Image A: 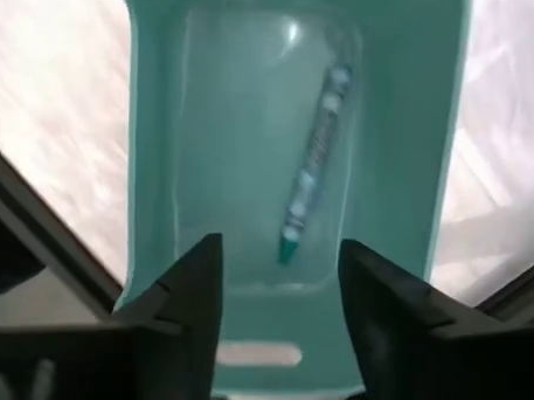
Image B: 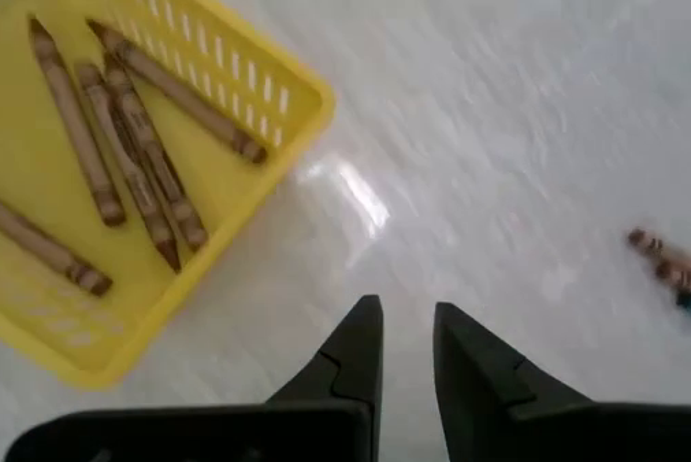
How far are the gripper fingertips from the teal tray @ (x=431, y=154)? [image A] Roughly 2.4 inches
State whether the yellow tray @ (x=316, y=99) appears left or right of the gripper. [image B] Left
